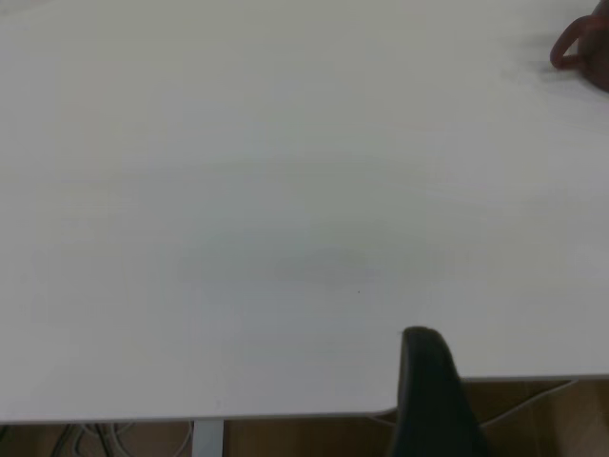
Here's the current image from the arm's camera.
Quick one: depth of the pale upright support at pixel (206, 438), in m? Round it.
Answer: Roughly 1.24 m
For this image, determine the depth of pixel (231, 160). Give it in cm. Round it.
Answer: Roughly 56 cm
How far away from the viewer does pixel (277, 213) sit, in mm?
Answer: Roughly 535 mm
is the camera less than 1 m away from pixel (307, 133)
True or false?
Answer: True
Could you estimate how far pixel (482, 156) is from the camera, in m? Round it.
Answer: Roughly 0.56 m
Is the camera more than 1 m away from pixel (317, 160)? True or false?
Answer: False
